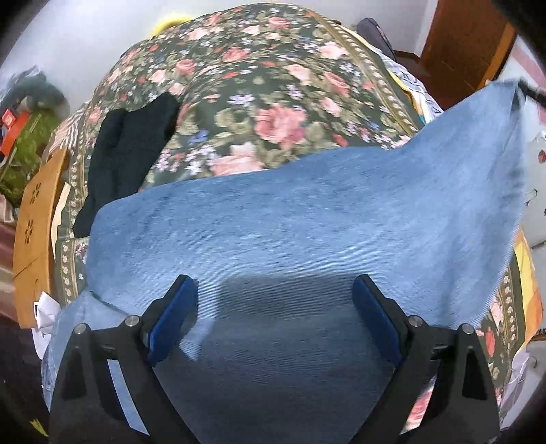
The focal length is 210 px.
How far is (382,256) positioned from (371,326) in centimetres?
5.4

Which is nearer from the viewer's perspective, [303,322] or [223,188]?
[303,322]

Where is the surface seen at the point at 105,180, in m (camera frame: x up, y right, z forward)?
(0.068, -0.291, 0.271)

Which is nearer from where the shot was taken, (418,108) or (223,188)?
(223,188)

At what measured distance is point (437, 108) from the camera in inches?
12.08

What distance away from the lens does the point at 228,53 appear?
0.32 meters

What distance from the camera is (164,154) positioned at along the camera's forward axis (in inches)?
8.05

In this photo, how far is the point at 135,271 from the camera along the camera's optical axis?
0.12 meters

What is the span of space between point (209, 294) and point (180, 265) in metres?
0.03

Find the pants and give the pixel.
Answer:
(505,96)

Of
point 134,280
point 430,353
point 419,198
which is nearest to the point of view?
point 430,353

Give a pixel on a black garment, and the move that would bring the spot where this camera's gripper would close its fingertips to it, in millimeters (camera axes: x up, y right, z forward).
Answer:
[126, 150], offset (160, -265, 163)

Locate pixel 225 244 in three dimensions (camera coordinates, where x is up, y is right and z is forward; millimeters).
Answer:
(-15, -32, 135)

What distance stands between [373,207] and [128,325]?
0.540 ft

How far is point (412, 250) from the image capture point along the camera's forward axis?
125 mm

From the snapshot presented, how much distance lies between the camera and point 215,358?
3.67 inches

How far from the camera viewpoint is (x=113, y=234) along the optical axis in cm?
14.4

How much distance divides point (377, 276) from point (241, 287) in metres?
0.09

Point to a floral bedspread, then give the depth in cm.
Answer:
[259,85], 22.3 cm

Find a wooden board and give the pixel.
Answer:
(34, 232)

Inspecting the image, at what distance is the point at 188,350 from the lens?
0.10 m
